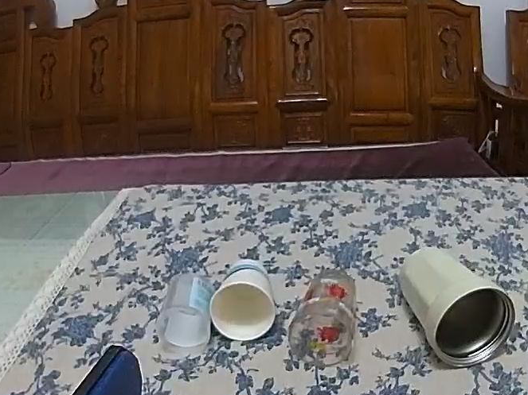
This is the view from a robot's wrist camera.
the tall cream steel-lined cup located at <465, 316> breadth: 8 cm
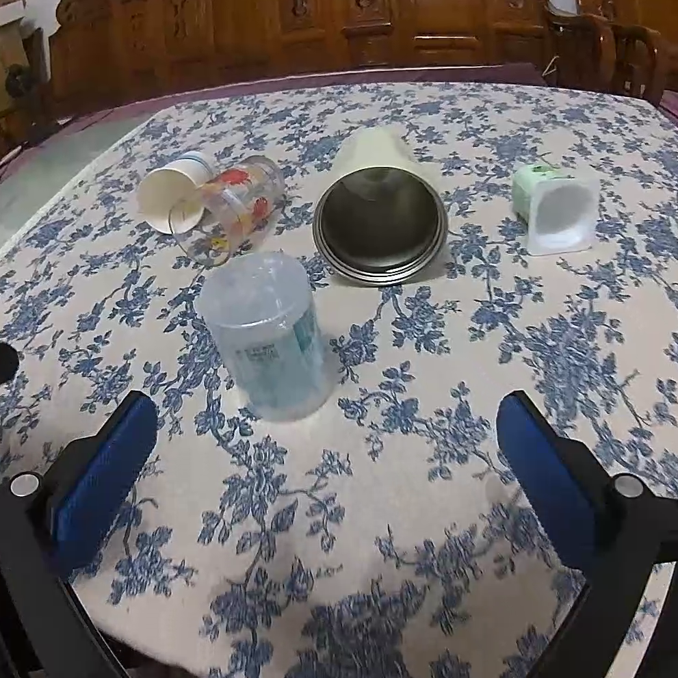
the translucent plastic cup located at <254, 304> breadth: 5 cm
